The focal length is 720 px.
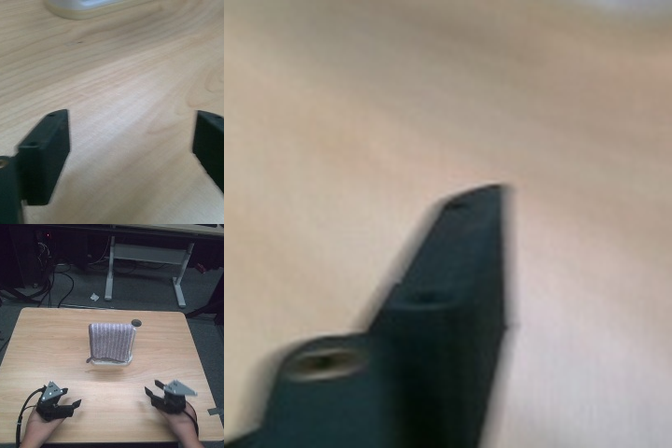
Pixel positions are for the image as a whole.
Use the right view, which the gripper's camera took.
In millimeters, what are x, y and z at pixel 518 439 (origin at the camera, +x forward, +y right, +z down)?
(147, 15, 44)

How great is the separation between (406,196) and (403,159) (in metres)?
0.01

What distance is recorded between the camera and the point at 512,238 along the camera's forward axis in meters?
0.18

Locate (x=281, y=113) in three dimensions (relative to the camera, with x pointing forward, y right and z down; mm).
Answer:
(225, -47, -33)

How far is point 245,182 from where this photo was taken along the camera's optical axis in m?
0.21

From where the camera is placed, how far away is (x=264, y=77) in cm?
23.8

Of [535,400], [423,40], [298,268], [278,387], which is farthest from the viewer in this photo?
[423,40]

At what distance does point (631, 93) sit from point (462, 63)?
5.5 centimetres

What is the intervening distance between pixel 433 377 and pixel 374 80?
167 millimetres

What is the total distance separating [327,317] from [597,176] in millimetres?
78

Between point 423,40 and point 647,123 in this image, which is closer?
point 647,123

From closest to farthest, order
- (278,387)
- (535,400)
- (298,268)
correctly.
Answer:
(278,387)
(535,400)
(298,268)

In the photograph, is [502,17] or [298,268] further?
[502,17]

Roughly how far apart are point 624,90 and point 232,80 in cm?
12.1

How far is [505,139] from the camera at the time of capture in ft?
0.67

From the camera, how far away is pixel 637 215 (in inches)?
7.13

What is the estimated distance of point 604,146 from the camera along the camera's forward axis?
0.654 feet

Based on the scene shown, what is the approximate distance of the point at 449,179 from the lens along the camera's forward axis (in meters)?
0.20

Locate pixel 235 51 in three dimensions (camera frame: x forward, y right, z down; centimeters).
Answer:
(24.8, -6.7, -5.6)

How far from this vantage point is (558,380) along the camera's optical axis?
0.506 feet

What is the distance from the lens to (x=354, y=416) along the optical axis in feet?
0.21

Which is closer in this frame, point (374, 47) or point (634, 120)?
point (634, 120)

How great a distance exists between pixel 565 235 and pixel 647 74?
0.07 m
